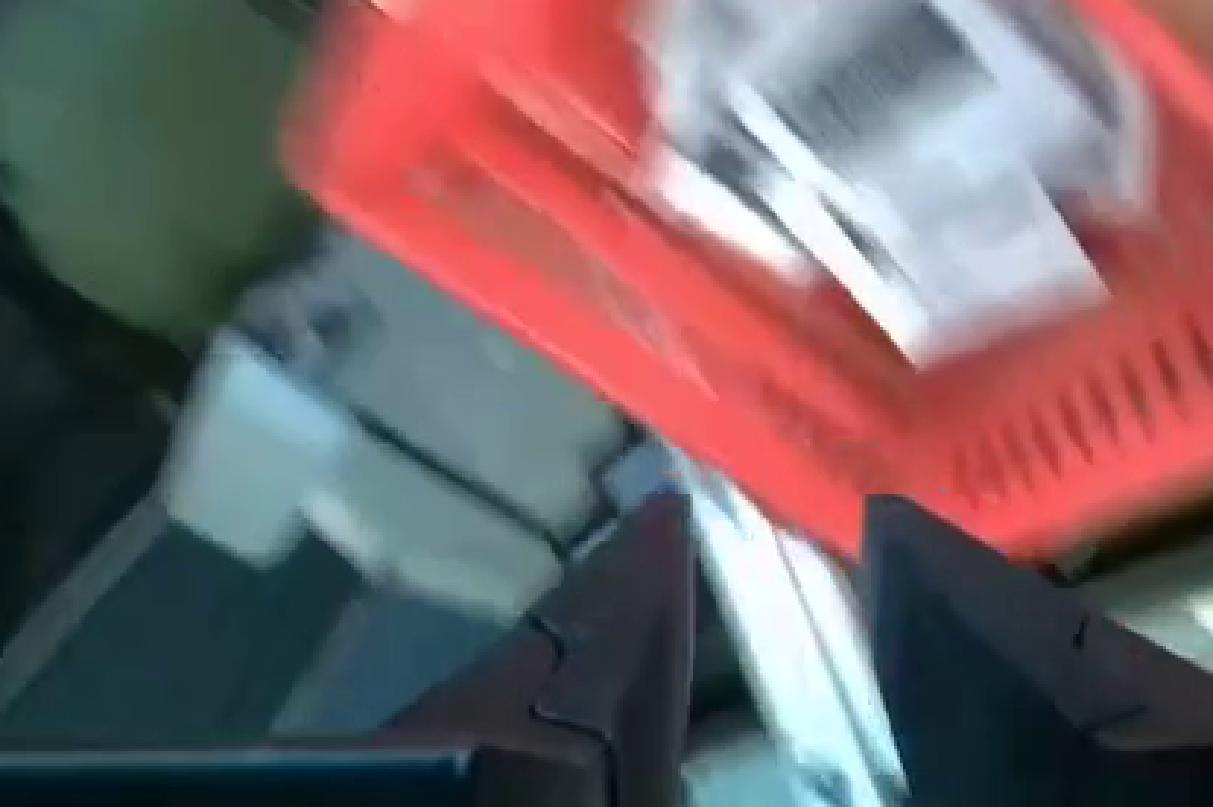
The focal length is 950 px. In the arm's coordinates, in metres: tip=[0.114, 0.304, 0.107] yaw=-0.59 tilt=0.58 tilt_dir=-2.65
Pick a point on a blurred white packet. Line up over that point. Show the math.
Blurred white packet: pixel (773, 606)
Spot straight below the gripper: (917, 98)
Error right in the picture ~ -0.008 m
Error up in the picture ~ -0.115 m
Picture right, in the arm's axes = (cos(yaw), sin(yaw)) = (cos(-0.59), sin(-0.59)) = (0.831, -0.556)
Picture up, in the arm's axes = (-sin(yaw), cos(yaw)) = (0.556, 0.831)
Move = error right * picture right + error up * picture up = -0.008 * (0.831, -0.556) + (-0.115) * (0.556, 0.831) = (-0.071, -0.091) m
New position = tip + move = (0.114, 0.304) + (-0.071, -0.091) = (0.043, 0.213) m
Distance to move = sqrt((-0.071)**2 + (-0.091)**2) = 0.115 m
Lined up to begin with (within 0.02 m)? 0.115 >= 0.02, so no
